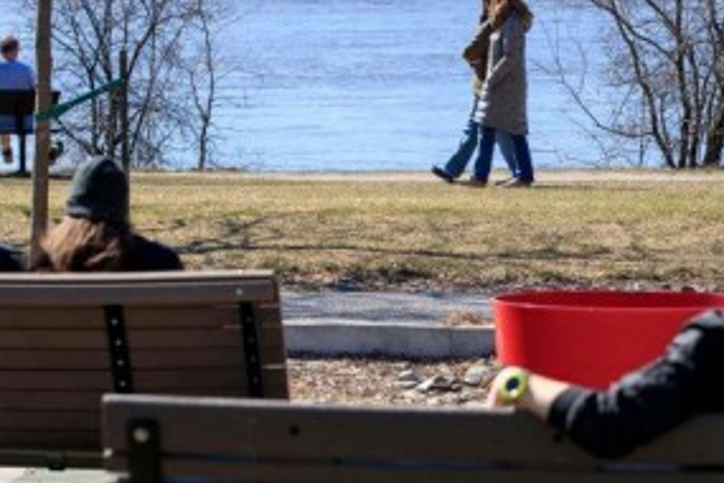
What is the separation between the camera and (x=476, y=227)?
48.7 feet

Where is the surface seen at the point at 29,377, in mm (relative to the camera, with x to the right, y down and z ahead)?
(-980, 400, 7317)

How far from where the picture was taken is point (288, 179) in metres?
22.7

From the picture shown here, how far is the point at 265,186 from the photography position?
2031 cm

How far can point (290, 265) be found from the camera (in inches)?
526

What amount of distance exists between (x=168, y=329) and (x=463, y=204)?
968cm

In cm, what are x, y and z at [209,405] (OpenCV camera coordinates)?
(-29, 31, 470)

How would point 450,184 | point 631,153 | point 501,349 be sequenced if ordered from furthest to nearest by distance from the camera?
1. point 631,153
2. point 450,184
3. point 501,349

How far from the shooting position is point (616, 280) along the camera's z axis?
12.7 m

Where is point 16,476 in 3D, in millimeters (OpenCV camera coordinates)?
(-1242, 845, 8932)

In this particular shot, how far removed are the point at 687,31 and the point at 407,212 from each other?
16157 millimetres

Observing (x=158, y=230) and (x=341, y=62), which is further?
(x=341, y=62)

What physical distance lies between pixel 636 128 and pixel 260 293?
82.1ft

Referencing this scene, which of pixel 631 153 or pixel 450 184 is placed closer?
pixel 450 184

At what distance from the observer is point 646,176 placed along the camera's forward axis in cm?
2264

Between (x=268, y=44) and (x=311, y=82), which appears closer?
(x=311, y=82)

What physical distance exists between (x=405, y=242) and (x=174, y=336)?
7080 millimetres

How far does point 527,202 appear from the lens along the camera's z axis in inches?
677

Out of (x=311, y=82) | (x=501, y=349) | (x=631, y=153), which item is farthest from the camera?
(x=311, y=82)

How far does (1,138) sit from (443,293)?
14184 mm

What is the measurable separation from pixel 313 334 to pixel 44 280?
4.12 meters

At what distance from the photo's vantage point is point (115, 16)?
3820cm

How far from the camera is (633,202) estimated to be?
55.3 ft
